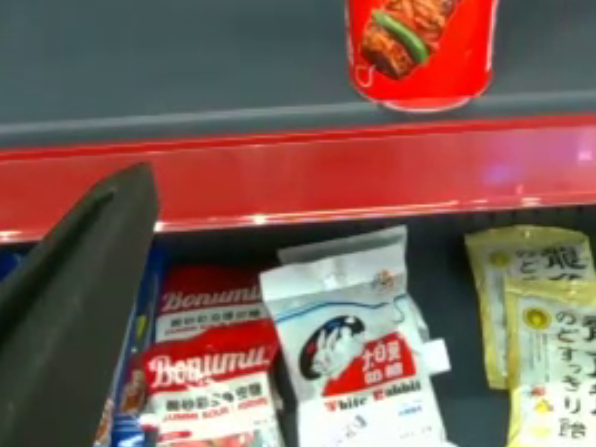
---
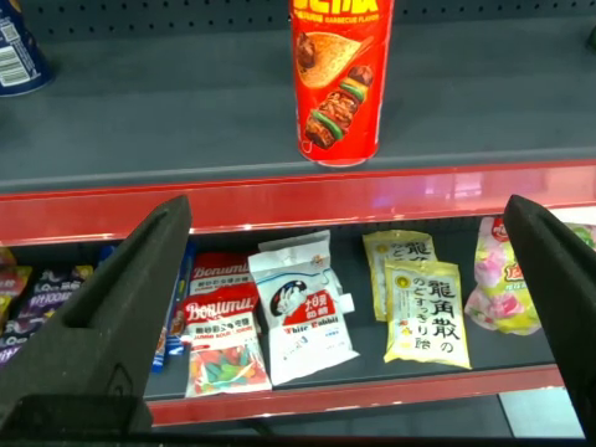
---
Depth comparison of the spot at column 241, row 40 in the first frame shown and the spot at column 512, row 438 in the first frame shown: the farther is the spot at column 512, row 438 in the first frame shown.
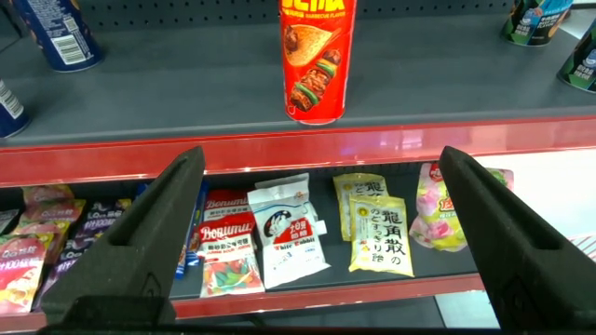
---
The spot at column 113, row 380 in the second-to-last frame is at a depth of 8.5 centimetres.
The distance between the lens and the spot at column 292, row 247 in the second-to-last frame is 72.6 centimetres.
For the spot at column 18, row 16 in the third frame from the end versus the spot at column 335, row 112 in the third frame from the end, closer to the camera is the spot at column 335, row 112 in the third frame from the end.
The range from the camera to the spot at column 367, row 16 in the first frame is 28.5 centimetres.
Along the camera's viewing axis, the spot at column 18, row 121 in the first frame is 33.5 centimetres out.
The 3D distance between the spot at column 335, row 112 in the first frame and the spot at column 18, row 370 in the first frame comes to 24.2 centimetres.
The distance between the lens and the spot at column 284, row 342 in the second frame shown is 64.9 centimetres.
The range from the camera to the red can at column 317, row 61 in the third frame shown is 26.5 centimetres.
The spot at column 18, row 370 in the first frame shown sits 9.2 centimetres from the camera.
